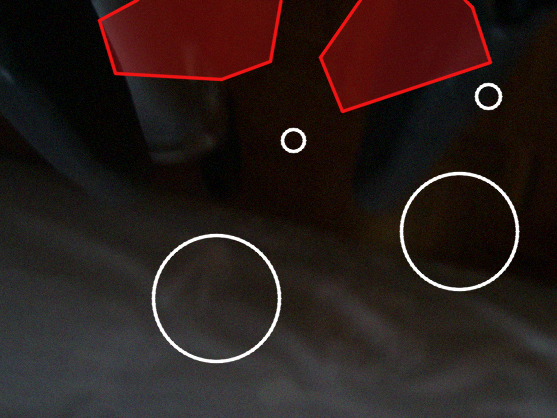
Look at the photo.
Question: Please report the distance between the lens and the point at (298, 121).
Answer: The distance from the camera to the point at (298, 121) comes out to 27.6 in.

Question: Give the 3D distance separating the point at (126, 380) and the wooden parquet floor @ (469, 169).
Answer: The segment joining the point at (126, 380) and the wooden parquet floor @ (469, 169) has a length of 28.0 in.

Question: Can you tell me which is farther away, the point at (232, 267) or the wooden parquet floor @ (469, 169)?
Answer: Comparing how far the point at (232, 267) and the wooden parquet floor @ (469, 169) are from the camera, the farther is the wooden parquet floor @ (469, 169).

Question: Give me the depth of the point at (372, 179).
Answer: The distance from the camera to the point at (372, 179) is 3.3 in.

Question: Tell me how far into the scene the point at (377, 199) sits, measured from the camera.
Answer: In camera coordinates, the point at (377, 199) has a depth of 3.5 in.

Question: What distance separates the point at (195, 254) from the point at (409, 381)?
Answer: The point at (409, 381) lies at a distance from the point at (195, 254) of about 7.0 in.

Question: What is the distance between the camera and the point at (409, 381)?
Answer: Measured from the camera, the point at (409, 381) is 9.7 in away.

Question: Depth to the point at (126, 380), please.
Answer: In camera coordinates, the point at (126, 380) has a depth of 8.9 in.

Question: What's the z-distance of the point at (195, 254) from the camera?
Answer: By my estimate, the point at (195, 254) is 10.2 in from the camera.

